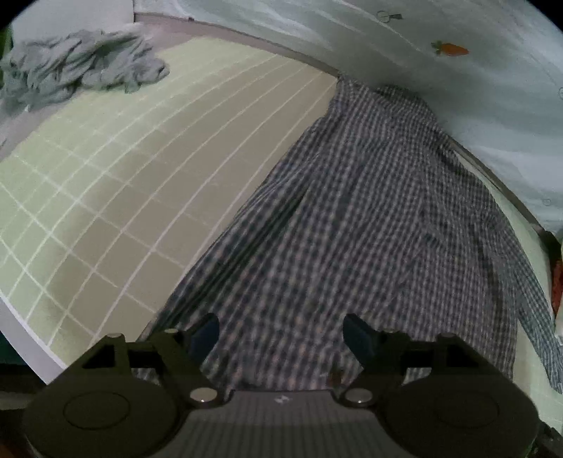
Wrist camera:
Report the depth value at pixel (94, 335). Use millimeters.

165mm.

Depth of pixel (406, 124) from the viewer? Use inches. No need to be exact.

17in.

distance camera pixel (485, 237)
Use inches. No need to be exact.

14in.

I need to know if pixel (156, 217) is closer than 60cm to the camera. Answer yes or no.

Yes.

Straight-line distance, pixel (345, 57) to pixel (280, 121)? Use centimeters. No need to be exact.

29cm.

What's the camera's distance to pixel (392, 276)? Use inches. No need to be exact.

10in.

